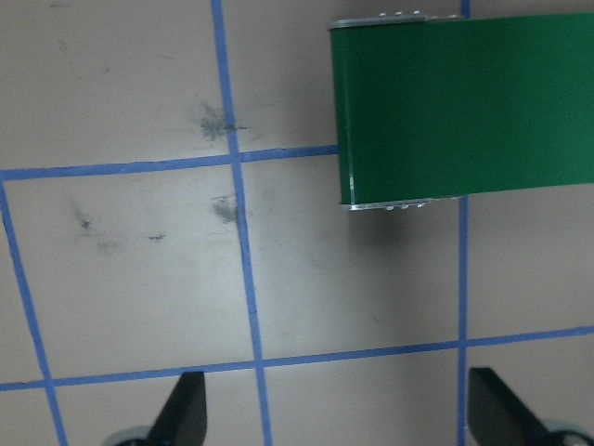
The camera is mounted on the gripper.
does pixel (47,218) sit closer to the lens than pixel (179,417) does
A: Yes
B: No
B
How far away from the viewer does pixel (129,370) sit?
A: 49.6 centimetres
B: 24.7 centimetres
A
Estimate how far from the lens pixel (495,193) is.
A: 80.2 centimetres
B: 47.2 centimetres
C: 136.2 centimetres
B
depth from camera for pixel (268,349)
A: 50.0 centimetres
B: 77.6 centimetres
A
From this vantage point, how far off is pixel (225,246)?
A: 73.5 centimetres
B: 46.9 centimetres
B
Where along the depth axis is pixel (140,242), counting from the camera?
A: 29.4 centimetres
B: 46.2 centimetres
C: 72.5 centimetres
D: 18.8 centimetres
B
